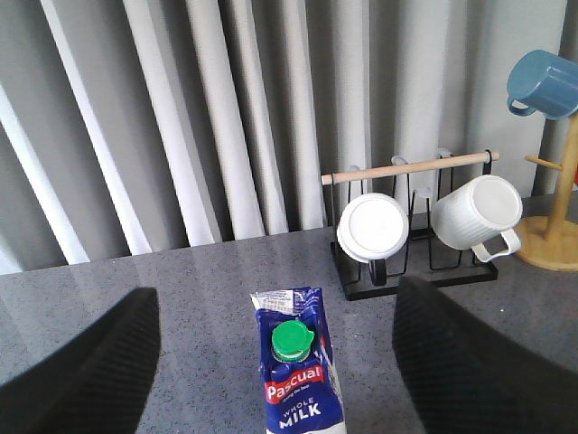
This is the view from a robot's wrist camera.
the spot at (153, 189) observed depth: 771 mm.
further back: the spot at (184, 125) or the spot at (537, 174): The spot at (537, 174).
greater camera distance (the spot at (487, 281), the spot at (339, 160)): The spot at (339, 160).
the spot at (248, 192) distance from viewpoint: 771 mm.
the spot at (239, 149) distance from lens: 724 mm.
range the spot at (153, 189) to the spot at (248, 192): 164 mm.
